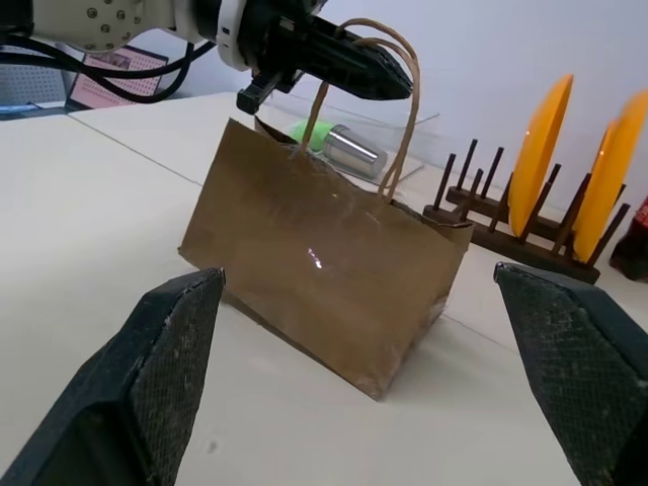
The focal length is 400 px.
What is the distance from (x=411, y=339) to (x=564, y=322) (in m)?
0.18

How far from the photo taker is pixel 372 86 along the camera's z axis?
0.820 feet

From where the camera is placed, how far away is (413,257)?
0.24 metres

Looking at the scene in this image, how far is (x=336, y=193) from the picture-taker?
0.853 ft

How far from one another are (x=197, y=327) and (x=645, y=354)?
0.08 meters

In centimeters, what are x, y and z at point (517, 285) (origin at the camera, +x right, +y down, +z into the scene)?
(4.6, 1.0, 9.1)

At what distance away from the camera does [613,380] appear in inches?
2.46

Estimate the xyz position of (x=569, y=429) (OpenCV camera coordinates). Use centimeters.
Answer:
(4.7, 3.5, 7.3)

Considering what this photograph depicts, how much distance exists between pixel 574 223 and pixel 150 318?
475 millimetres

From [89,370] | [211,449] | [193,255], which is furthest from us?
[193,255]

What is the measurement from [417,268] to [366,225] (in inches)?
1.67

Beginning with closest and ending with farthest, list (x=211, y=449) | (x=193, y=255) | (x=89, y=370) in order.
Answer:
1. (x=89, y=370)
2. (x=211, y=449)
3. (x=193, y=255)

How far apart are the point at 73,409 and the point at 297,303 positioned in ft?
0.75

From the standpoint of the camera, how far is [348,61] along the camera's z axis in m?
0.24

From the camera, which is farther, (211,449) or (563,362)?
(211,449)

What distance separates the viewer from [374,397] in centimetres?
26.6

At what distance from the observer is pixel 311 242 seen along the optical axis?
0.896 feet

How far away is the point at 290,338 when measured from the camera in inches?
11.80

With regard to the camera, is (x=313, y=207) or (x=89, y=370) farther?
(x=313, y=207)

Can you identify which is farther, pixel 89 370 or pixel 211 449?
pixel 211 449

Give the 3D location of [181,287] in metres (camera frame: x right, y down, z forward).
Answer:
(-0.028, 0.009, 0.079)

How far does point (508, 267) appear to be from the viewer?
0.312 ft

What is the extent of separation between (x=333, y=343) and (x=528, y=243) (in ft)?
1.03
